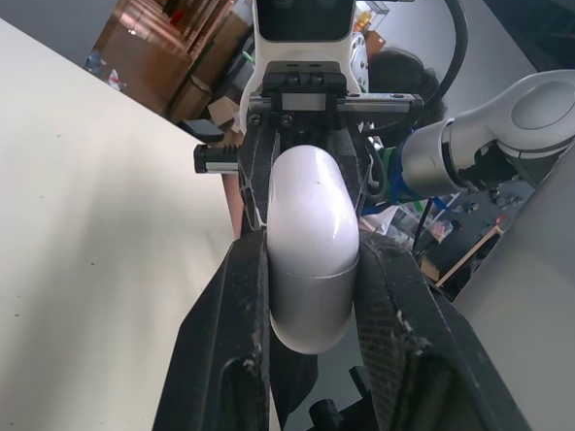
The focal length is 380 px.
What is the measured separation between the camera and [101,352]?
0.686ft

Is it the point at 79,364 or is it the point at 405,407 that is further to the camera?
the point at 79,364

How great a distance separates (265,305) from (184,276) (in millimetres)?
253

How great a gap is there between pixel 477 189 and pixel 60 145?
1.173ft

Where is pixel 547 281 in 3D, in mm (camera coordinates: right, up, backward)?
(155, -40, -230)

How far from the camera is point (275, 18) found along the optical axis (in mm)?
156

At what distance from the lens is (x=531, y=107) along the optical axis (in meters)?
0.258

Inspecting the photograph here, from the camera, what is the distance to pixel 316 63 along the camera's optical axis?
168mm

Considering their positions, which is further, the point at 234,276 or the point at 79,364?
the point at 79,364

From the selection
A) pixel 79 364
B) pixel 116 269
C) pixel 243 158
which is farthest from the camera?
pixel 116 269

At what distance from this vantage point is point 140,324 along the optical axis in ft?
0.788

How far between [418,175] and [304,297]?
0.268 meters

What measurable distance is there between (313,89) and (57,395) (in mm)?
184

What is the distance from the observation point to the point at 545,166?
25.8 centimetres

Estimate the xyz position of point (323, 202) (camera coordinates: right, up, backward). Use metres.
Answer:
(0.008, 0.003, -0.083)

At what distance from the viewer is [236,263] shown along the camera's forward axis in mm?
78

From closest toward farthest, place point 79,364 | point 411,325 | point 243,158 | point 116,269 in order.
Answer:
point 411,325 < point 243,158 < point 79,364 < point 116,269

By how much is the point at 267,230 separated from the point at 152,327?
192mm

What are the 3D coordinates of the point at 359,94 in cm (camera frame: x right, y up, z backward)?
(3.2, 5.4, -17.1)

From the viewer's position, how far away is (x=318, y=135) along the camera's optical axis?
0.166 metres

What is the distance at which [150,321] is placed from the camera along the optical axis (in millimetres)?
247

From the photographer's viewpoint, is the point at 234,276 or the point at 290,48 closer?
the point at 234,276

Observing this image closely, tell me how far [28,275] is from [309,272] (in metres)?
0.208
